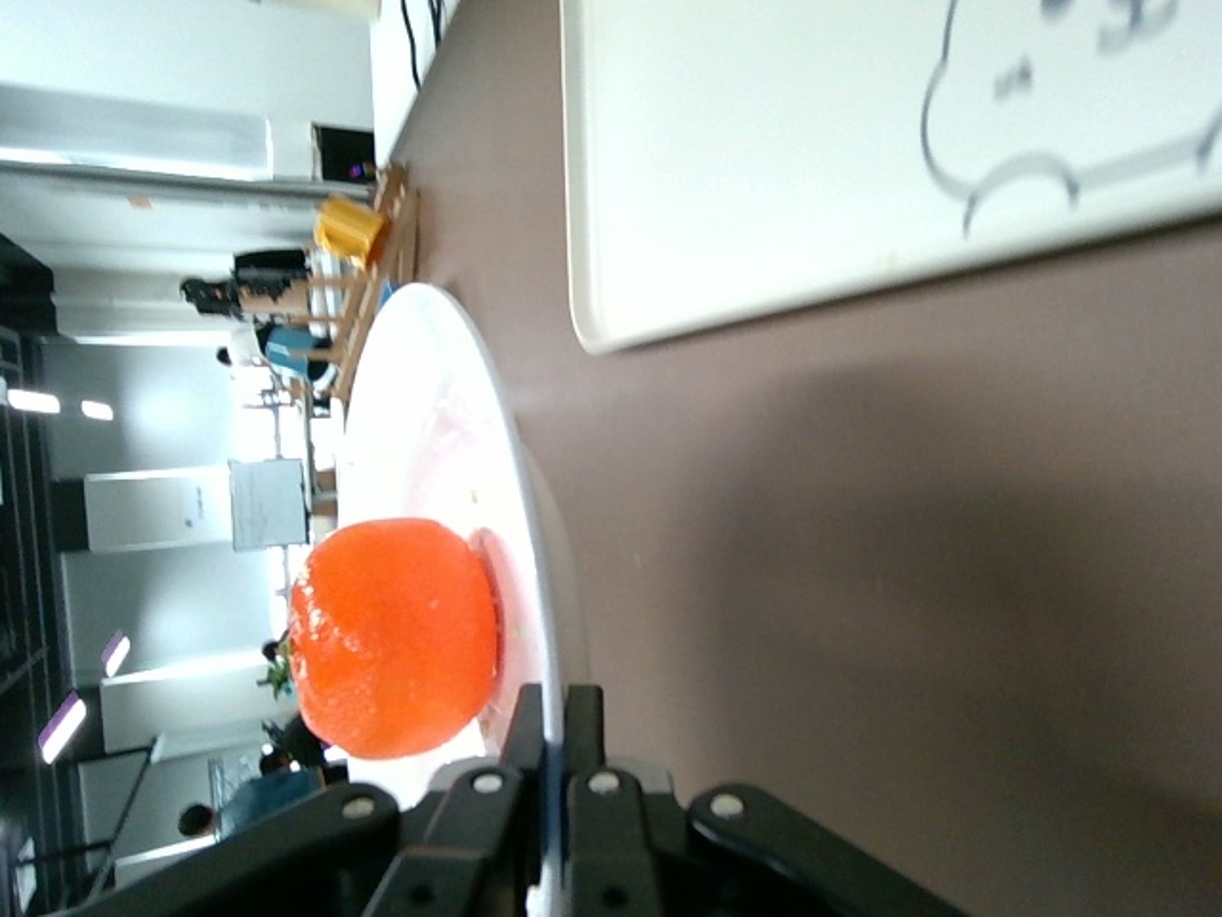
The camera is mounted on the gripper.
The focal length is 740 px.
gripper aperture needed for the orange (mm)? Leave out the unit.

63

